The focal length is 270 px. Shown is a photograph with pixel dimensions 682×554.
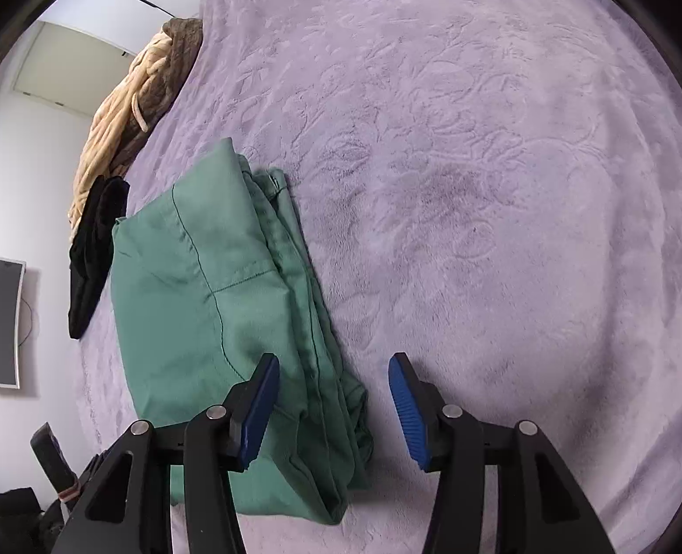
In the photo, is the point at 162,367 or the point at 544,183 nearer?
the point at 544,183

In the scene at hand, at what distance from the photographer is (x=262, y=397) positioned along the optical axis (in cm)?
8.8

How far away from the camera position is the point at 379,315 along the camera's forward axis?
15.2 centimetres

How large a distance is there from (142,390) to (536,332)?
29.5 cm

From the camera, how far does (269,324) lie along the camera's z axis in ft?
0.493

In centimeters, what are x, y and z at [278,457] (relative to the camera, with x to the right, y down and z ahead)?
(-3.0, 8.6, 10.5)

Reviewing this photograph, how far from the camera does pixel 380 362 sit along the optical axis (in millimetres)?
146

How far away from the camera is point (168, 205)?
194mm

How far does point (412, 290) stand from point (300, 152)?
0.490ft

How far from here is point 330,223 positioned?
0.594ft

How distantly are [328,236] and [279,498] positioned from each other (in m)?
0.166

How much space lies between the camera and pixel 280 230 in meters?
0.183

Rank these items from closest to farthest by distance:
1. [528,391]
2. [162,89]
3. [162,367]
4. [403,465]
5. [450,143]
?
[528,391] → [403,465] → [450,143] → [162,367] → [162,89]

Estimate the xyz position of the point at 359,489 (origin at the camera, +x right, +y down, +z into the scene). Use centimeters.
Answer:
(1.2, 12.4, 12.2)

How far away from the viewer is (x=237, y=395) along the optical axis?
8.4cm

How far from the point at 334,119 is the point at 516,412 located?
0.239 meters

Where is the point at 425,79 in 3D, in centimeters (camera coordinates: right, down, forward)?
(6.7, -15.5, 16.3)

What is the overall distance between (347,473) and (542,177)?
198 millimetres

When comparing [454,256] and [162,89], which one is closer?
[454,256]

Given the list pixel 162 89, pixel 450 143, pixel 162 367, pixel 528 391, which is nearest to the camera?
pixel 528 391

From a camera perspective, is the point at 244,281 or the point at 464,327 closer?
the point at 464,327

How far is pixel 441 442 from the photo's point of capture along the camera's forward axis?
2.53 inches

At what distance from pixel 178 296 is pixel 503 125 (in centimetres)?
26.5
